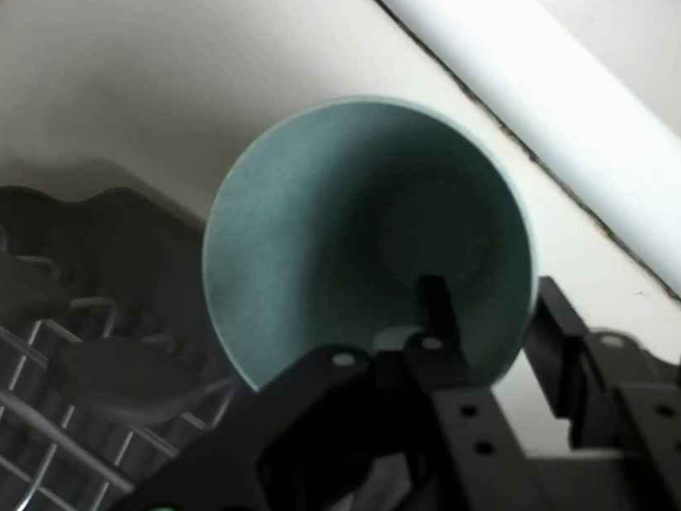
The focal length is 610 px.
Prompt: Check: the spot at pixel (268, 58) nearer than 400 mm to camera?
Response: yes

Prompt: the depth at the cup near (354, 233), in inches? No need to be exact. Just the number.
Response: 10

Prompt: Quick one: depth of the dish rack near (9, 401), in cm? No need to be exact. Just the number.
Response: 20

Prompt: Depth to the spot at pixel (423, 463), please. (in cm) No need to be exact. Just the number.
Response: 10

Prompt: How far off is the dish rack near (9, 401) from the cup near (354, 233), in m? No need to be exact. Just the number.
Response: 0.13

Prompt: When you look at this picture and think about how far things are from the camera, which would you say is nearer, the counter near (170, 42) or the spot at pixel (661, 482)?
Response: spot at pixel (661, 482)

